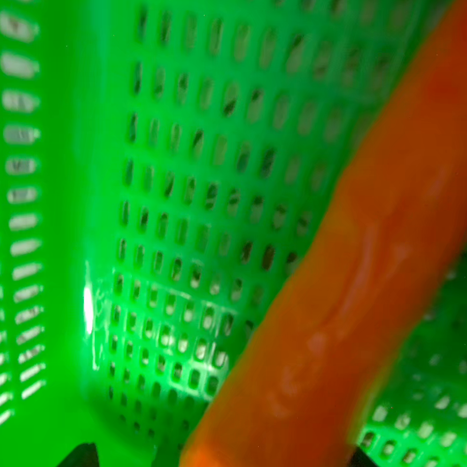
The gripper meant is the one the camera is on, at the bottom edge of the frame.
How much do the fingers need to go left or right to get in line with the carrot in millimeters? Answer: right: 12
